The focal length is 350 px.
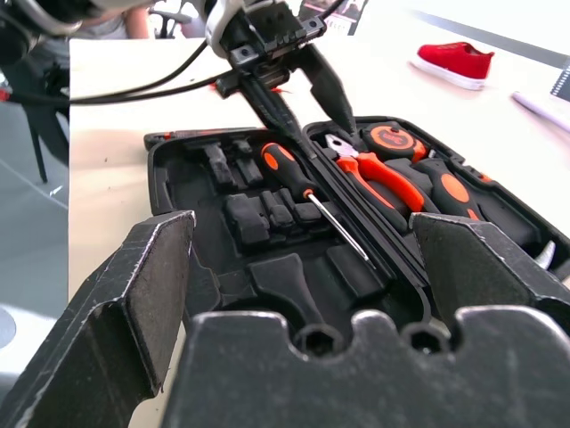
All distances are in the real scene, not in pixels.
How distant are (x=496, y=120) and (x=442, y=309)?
56.0 cm

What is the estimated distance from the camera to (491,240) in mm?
69

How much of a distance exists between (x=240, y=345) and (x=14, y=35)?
0.374 m

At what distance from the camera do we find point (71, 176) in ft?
1.029

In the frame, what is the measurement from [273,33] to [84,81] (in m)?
0.327

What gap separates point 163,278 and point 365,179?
26.8 centimetres

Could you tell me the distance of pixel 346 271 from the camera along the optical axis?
0.752 ft

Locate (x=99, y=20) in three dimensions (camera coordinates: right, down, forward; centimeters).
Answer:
(-15.7, -16.8, 30.5)

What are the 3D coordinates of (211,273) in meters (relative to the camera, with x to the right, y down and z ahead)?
(-0.041, 0.037, 0.214)

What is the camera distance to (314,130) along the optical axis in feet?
1.186

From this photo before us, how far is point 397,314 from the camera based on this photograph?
0.214 metres

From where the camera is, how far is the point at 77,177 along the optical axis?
31.4 cm

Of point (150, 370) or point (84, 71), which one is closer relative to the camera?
point (150, 370)

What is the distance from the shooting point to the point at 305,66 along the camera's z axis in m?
0.288

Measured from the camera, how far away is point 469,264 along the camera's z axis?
0.073 meters

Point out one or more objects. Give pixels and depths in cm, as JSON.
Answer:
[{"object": "screwdriver", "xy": [307, 191], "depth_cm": 27.5}]

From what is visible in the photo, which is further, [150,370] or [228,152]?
[228,152]

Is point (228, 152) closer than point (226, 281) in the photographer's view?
No
